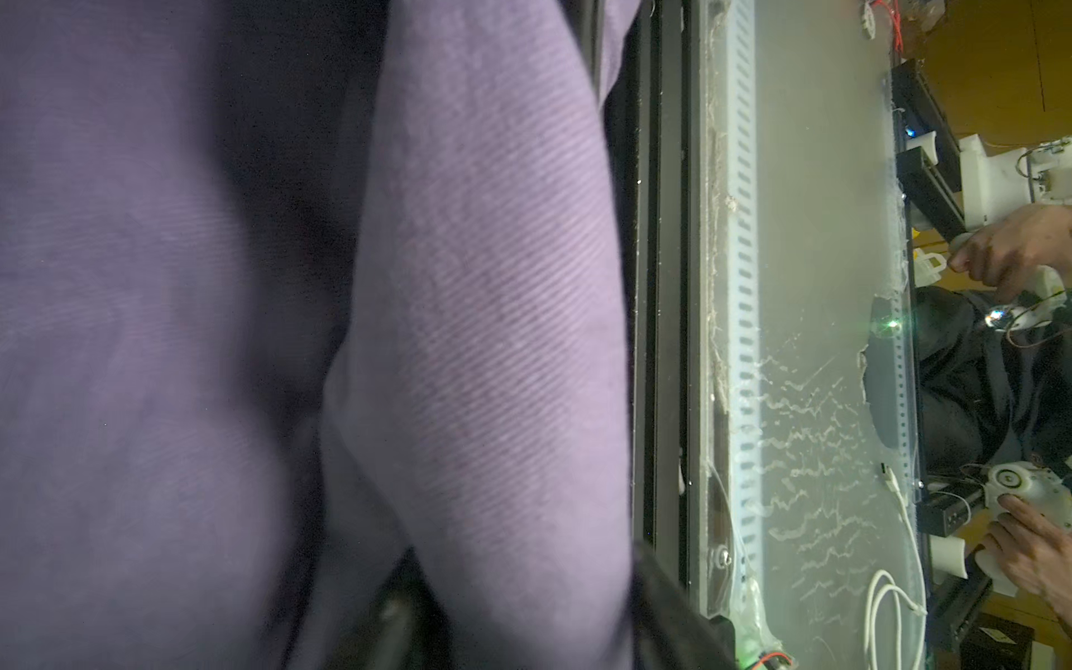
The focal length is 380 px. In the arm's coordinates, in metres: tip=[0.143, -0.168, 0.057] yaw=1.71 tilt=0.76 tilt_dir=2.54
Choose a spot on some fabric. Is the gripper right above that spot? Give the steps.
Fabric: pixel (221, 140)
Where the gripper would land: (531, 551)
Gap right in the picture: about -0.069 m
Gap up in the picture: about 0.098 m
Picture right, in the arm's axes = (cos(yaw), sin(yaw)) = (cos(1.71), sin(1.71)) = (-0.139, 0.990)
Picture up, in the arm's axes = (-sin(yaw), cos(yaw)) = (-0.990, -0.139)
Move = gap right * picture right + gap up * picture up = -0.069 * (-0.139, 0.990) + 0.098 * (-0.990, -0.139) = (-0.087, -0.082) m
New position = tip + move = (0.143, -0.168) + (-0.087, -0.082) = (0.056, -0.250) m
Distance to move = sqrt((-0.087)^2 + (-0.082)^2) = 0.120 m
Lined up (within 0.02 m)? 0.120 >= 0.02, so no
